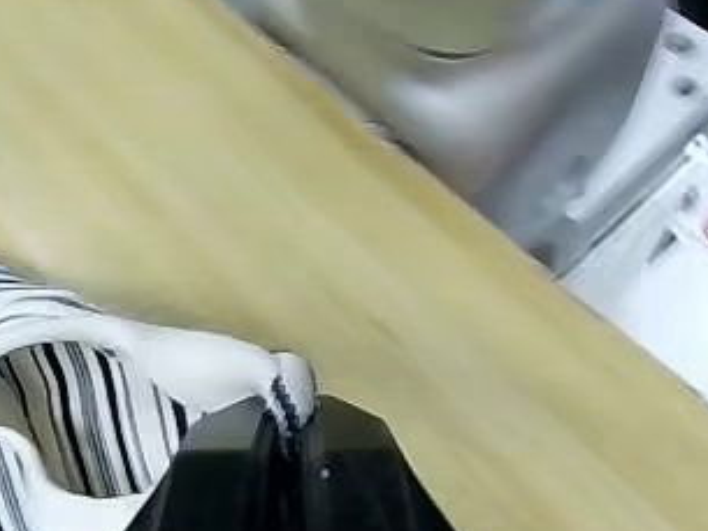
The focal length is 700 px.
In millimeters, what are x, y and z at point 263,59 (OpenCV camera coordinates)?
(-28, -61, 225)

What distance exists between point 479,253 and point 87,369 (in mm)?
102

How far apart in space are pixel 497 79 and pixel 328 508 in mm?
150

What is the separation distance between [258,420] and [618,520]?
0.11 metres

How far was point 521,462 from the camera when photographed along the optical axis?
161 mm

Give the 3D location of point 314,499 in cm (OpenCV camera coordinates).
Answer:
(-0.4, 2.3, 6.5)

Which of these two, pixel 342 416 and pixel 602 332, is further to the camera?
pixel 602 332

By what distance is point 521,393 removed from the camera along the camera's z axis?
168 millimetres

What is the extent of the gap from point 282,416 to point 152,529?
0.080ft

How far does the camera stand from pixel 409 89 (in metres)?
0.19

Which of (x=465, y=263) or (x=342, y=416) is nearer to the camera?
(x=342, y=416)

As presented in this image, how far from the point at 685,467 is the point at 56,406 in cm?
14.6

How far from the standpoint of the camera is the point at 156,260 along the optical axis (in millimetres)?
203

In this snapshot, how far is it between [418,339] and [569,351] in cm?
3.6

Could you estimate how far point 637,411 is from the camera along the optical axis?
16.1 centimetres

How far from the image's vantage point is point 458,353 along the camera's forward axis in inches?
6.88

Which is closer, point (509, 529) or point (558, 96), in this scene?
point (509, 529)

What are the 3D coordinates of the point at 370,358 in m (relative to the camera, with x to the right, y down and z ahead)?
(0.004, 0.024, 0.178)

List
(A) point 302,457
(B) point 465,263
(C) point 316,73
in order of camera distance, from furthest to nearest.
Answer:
(C) point 316,73 → (B) point 465,263 → (A) point 302,457

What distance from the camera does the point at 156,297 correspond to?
7.79 inches

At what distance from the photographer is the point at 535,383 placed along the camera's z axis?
0.17 metres

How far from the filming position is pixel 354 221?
196 millimetres

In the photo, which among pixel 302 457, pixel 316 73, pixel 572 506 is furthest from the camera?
pixel 316 73
